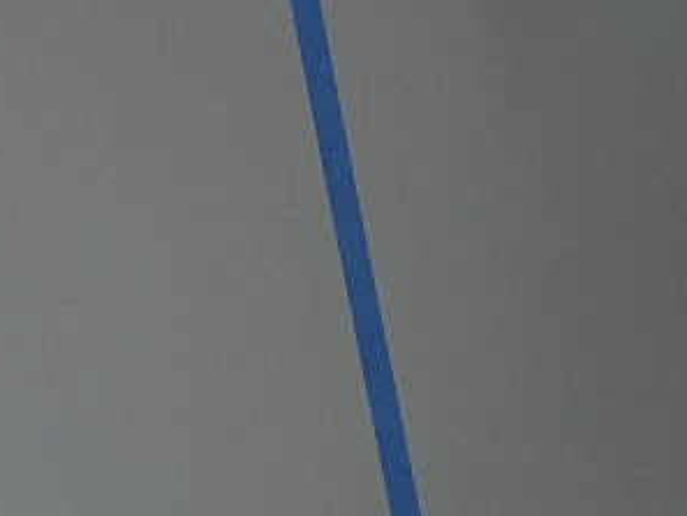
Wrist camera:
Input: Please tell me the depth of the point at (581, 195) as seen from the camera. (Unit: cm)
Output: Close to 38.6 cm.
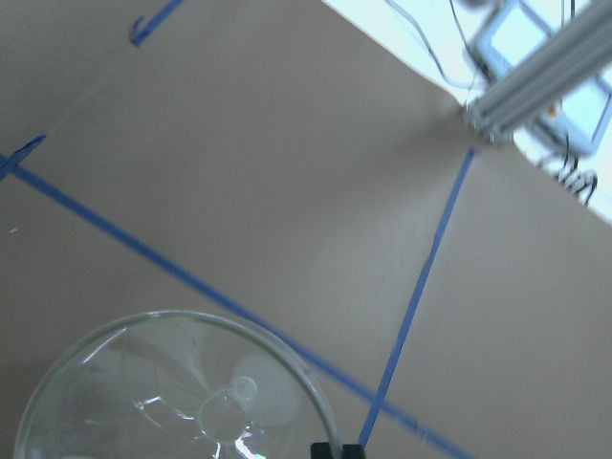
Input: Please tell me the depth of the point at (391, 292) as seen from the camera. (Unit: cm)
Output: Close to 48.0 cm.
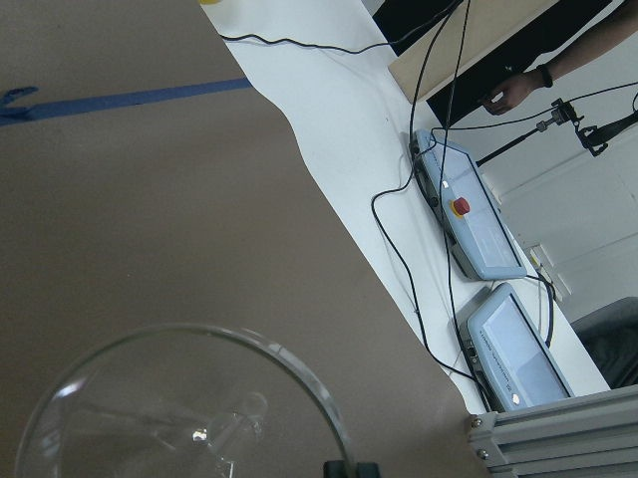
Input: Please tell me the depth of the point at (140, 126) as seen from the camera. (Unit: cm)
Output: Close to 31.4 cm.
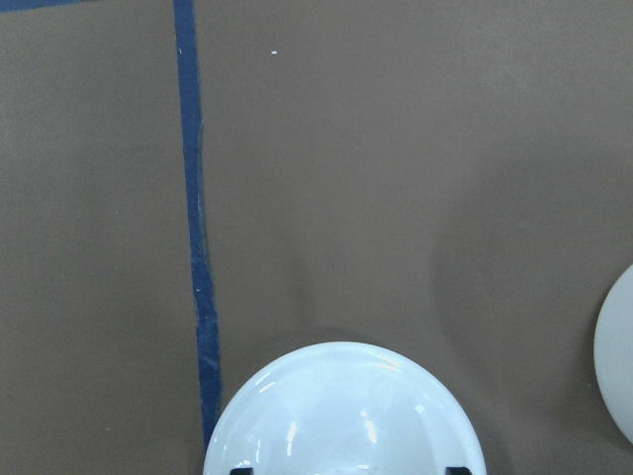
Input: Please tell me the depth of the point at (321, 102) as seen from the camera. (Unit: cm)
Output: Close to 21.2 cm.
